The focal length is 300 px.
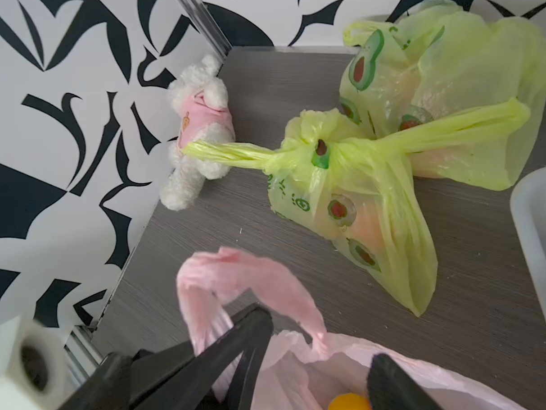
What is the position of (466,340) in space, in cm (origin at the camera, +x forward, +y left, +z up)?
(37.2, -22.6, -14.8)

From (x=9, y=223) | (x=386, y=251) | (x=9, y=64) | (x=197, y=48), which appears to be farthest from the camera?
(x=197, y=48)

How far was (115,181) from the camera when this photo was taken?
2.145 feet

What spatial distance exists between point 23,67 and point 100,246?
0.358m

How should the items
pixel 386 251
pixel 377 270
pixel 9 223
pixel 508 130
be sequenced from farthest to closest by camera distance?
pixel 9 223 → pixel 377 270 → pixel 386 251 → pixel 508 130

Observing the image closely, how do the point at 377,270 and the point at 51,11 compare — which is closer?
the point at 377,270

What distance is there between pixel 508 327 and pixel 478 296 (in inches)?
1.52

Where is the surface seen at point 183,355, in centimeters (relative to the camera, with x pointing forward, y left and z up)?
(16.4, 4.9, -7.6)

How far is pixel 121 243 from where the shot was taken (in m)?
0.709

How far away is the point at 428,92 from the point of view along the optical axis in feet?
0.996

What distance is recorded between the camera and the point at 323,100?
1.882 ft

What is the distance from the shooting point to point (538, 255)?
285 mm

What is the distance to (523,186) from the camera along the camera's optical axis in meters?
0.301

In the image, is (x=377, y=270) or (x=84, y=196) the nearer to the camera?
(x=377, y=270)

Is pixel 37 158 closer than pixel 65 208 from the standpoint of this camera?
Yes

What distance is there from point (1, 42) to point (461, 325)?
74.6cm

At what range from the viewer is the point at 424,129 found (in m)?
0.280

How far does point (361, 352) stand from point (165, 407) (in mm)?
141

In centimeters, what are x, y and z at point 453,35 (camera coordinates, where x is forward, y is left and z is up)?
(30.3, -17.7, 15.6)

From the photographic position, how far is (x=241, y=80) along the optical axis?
69.1 centimetres

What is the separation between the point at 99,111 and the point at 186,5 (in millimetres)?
297

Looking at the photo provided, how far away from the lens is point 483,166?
0.284 m

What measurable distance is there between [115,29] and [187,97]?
183 millimetres
